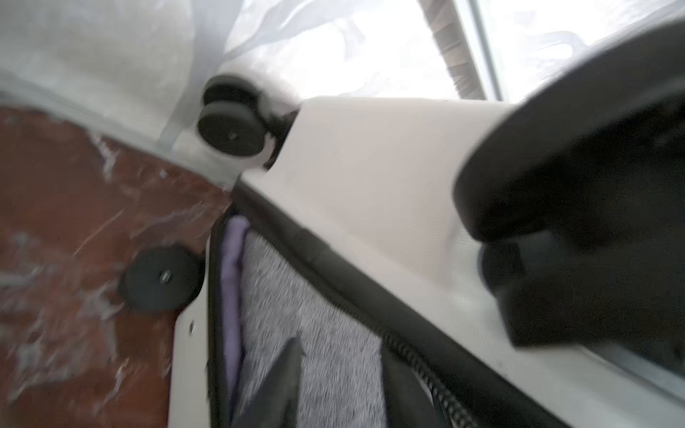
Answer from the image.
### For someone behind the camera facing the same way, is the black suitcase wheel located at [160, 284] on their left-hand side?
Yes.

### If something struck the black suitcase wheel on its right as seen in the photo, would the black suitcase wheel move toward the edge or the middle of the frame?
The edge.

